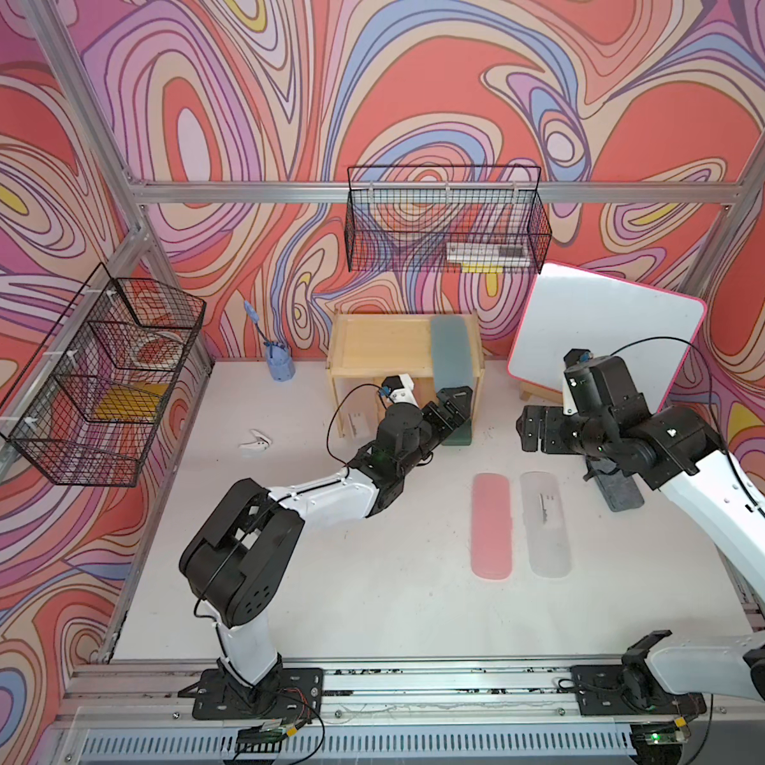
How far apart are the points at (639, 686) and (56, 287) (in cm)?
105.7
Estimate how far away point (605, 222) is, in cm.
99.5
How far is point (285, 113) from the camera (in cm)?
83.2
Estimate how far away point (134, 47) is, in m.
0.746
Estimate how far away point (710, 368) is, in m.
1.029
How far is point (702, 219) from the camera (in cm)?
97.4
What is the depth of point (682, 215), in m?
0.977
